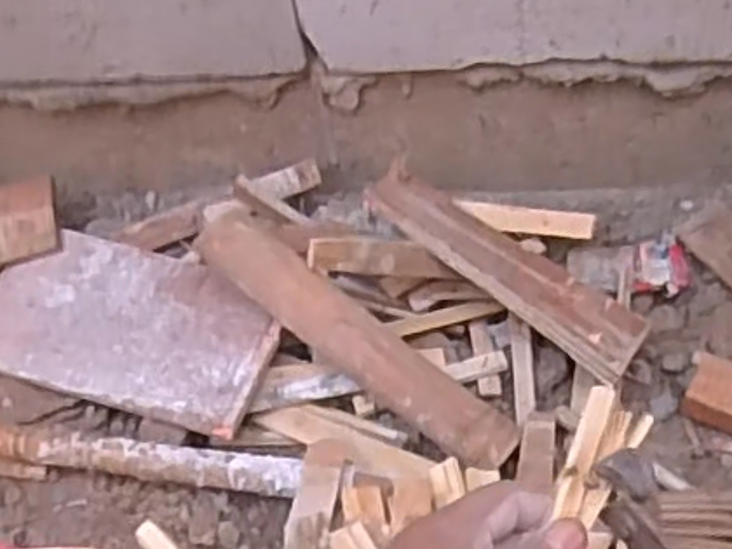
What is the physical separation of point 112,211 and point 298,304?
1.175 ft

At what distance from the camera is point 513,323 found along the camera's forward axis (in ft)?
3.425

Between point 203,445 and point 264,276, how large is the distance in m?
0.176

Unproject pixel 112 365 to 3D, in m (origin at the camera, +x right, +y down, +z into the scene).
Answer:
(-0.243, 0.088, 1.048)

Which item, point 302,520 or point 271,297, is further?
point 271,297

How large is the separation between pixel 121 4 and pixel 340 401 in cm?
45.0

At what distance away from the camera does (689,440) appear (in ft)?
3.226

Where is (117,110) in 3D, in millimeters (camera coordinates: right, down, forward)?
(-265, -178, 1168)

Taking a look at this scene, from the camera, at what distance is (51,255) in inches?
45.16

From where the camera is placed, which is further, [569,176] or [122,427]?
[569,176]

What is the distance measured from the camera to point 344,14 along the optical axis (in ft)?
3.414

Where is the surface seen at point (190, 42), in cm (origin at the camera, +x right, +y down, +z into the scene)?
(-17.6, -23.8, 109.2)

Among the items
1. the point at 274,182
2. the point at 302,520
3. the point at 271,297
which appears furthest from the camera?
the point at 274,182

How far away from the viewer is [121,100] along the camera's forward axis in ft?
3.785

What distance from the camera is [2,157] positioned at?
1.218 meters

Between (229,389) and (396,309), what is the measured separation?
0.196m

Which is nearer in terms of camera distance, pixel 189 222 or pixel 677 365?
pixel 677 365

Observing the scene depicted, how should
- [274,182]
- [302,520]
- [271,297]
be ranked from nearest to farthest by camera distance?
[302,520], [271,297], [274,182]

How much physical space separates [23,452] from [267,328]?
0.247 m

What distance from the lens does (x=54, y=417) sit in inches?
42.10

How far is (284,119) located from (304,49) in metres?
0.097

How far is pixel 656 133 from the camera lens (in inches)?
43.83

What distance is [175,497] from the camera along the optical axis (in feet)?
3.262
